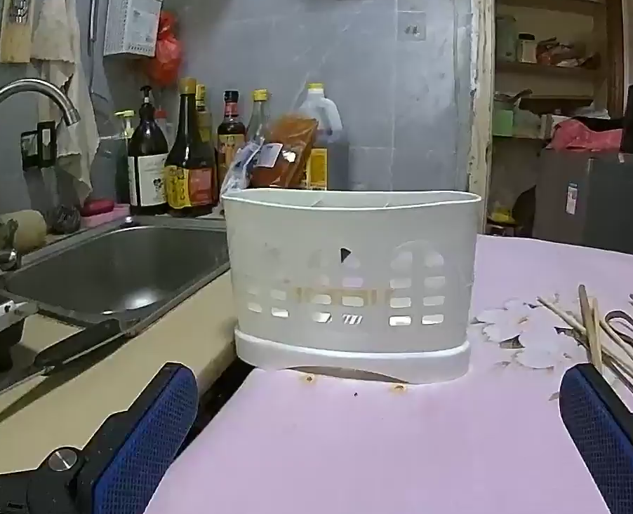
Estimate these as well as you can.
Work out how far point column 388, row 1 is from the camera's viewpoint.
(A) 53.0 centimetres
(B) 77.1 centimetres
B
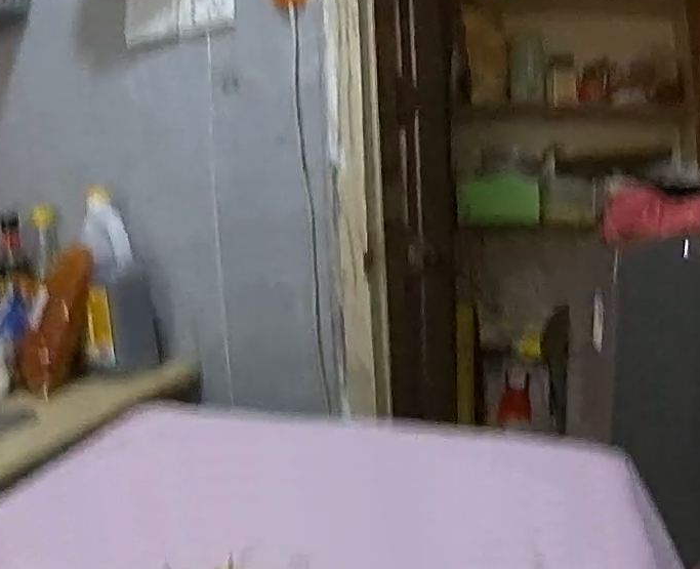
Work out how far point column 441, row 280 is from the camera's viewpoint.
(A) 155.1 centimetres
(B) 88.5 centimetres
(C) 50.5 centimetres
A
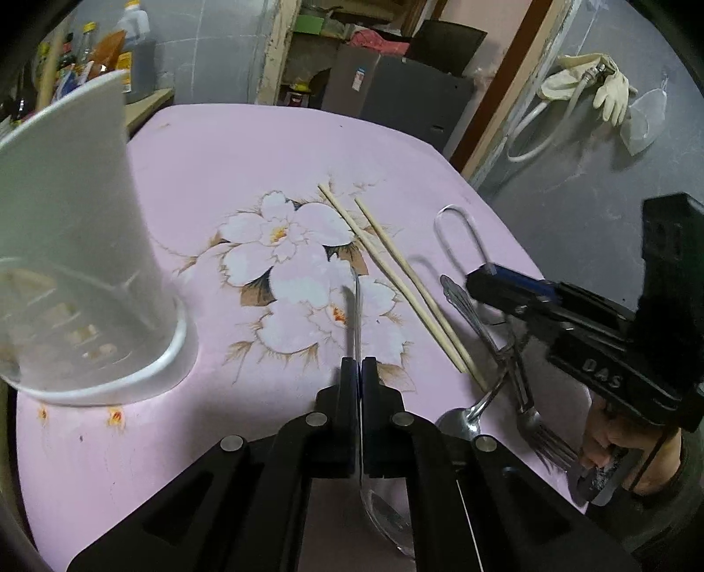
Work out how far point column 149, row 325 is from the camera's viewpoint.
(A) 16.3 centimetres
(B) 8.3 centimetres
B
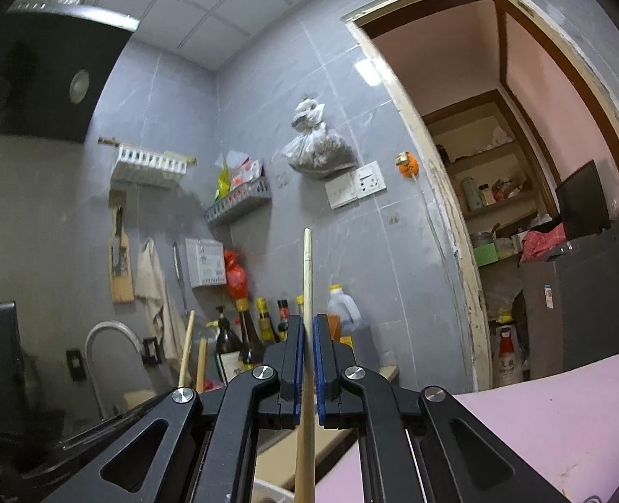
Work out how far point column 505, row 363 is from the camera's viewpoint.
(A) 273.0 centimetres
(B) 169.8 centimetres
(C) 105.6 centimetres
C
